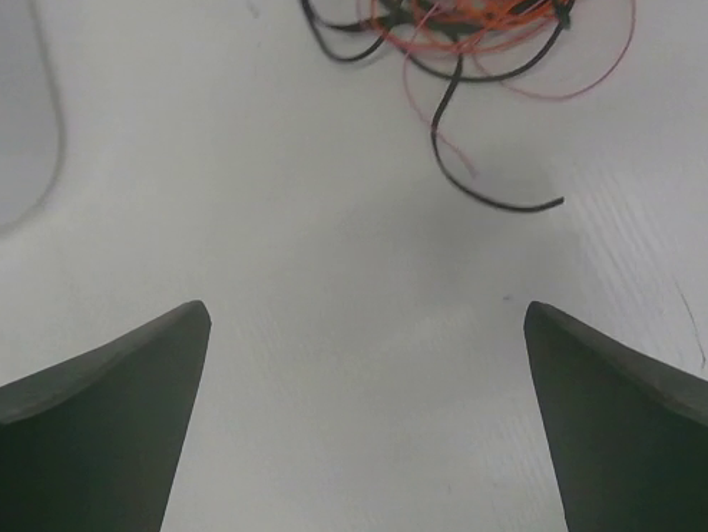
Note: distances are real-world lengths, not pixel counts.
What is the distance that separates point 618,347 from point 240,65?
1.058 feet

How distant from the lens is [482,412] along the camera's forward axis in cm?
32.9

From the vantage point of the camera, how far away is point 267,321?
36.7 centimetres

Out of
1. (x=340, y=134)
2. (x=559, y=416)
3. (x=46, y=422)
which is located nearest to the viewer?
(x=46, y=422)

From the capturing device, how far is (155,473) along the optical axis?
0.117 m

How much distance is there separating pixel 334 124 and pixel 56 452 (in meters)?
0.293

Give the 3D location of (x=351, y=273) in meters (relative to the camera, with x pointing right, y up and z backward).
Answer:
(-0.001, -0.004, -0.348)

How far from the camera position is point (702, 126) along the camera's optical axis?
0.945ft

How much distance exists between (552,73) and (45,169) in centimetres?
35.0

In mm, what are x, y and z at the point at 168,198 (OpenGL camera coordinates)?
(-128, 47, -387)

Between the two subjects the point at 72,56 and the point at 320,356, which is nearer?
the point at 320,356

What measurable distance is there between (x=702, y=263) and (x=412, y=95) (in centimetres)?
18.6

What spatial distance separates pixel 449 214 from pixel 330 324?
101 millimetres

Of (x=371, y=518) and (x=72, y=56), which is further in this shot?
(x=72, y=56)

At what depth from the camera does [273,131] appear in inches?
14.20

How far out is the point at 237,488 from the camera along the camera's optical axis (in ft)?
1.254

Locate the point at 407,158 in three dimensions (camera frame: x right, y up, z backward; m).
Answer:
(0.032, 0.065, -0.335)

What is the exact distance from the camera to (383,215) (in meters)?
0.340

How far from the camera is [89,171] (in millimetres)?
405

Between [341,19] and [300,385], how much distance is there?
0.761ft

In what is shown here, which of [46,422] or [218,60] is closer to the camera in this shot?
[46,422]

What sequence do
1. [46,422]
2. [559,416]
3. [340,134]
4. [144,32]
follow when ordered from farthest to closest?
1. [144,32]
2. [340,134]
3. [559,416]
4. [46,422]

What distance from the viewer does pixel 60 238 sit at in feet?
1.364
